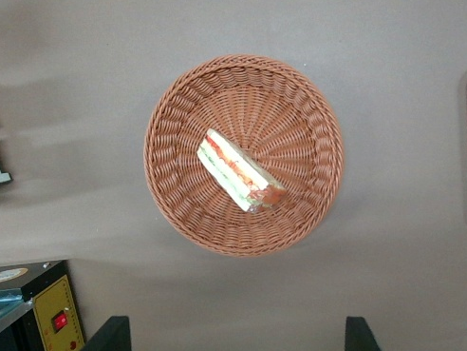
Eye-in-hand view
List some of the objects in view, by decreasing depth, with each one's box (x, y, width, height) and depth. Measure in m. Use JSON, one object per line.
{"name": "brown wicker basket", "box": [144, 55, 199, 201], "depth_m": 0.566}
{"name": "wrapped sandwich", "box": [197, 129, 90, 83], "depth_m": 0.481}

